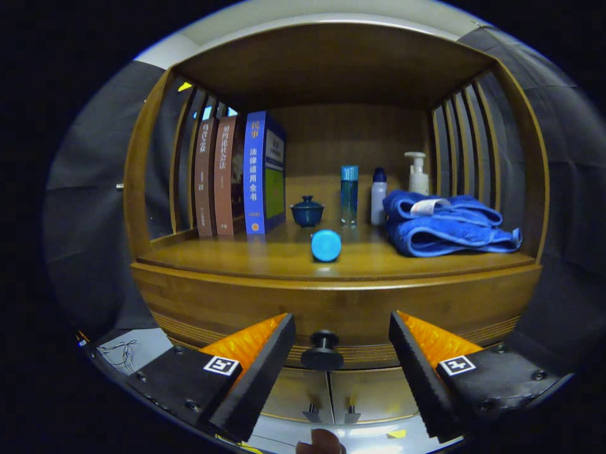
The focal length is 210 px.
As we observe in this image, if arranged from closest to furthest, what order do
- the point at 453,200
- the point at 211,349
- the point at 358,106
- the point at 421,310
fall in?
1. the point at 211,349
2. the point at 421,310
3. the point at 453,200
4. the point at 358,106

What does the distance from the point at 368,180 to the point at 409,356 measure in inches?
18.49

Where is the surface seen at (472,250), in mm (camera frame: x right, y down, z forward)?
(216, 33, 199)

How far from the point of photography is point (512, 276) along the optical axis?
0.128 meters

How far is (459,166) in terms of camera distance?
1.071 ft

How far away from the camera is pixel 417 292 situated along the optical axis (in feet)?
0.502

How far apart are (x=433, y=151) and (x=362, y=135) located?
0.636ft

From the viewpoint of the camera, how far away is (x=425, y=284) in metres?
0.151

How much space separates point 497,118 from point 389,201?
0.872 metres

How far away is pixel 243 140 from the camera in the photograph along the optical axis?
0.383 m

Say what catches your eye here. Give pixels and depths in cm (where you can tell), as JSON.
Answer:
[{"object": "pump dispenser", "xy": [418, 173], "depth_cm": 37.3}, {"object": "wooden cabinet", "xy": [143, 189]}, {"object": "tall blue bottle", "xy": [349, 194], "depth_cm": 40.8}, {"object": "small dark lidded cup", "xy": [307, 211], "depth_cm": 40.8}, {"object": "smaller white bottle", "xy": [379, 195]}, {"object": "folded blue towel", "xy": [445, 224], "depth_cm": 19.4}]

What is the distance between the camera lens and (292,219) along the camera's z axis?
0.538 m

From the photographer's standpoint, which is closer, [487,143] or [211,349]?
[211,349]

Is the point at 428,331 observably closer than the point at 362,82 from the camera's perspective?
Yes

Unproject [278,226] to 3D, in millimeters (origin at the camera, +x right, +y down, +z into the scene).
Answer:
(-56, -1, 458)

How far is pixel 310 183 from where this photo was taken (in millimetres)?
510

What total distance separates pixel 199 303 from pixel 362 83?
537 millimetres

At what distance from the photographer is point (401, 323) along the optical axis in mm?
108
